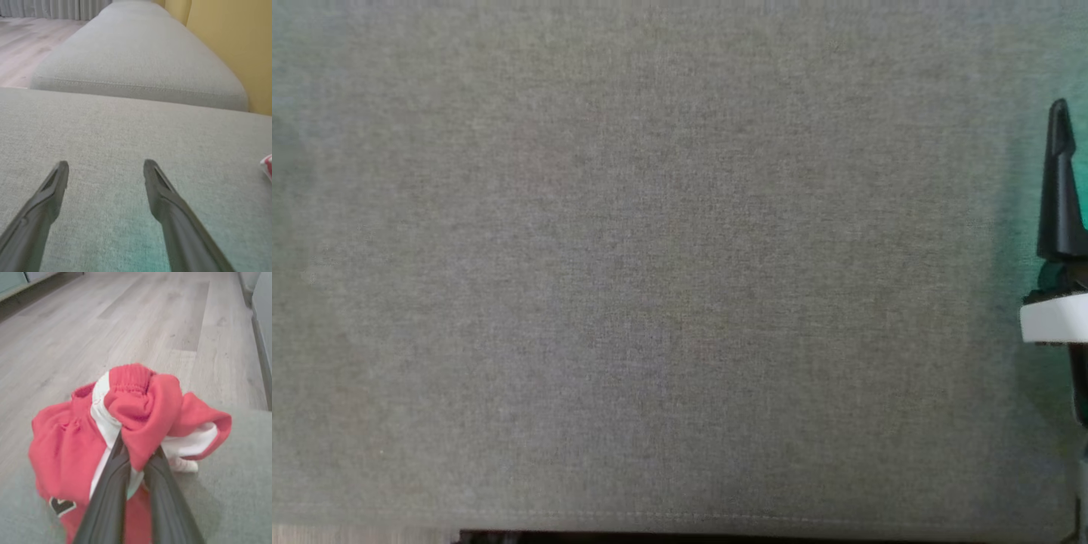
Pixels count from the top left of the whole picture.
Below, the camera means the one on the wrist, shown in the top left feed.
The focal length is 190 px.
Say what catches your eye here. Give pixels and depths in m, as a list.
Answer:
- yellow wall [269, 49]: 0.490 m

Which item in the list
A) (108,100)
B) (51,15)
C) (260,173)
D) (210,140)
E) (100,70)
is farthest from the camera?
(51,15)

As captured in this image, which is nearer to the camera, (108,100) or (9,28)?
(108,100)

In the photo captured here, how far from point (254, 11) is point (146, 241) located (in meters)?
0.680

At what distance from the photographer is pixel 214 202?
153 mm

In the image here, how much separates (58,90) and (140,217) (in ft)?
1.266

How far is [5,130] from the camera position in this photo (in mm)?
178

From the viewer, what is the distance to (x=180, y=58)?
0.531 metres

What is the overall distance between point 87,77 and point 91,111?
22.5 cm

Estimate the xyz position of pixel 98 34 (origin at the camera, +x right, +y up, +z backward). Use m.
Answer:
(-0.133, 0.353, -0.660)

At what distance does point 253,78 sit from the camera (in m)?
0.526

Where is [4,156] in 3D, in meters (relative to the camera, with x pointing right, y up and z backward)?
(-0.117, -0.018, -0.149)

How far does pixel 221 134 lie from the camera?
0.241 m

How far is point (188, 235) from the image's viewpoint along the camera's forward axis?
6.7cm

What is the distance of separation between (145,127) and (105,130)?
0.047 m

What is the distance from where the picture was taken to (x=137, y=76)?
446 millimetres

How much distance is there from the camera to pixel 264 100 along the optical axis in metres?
0.484

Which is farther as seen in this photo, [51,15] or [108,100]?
[51,15]
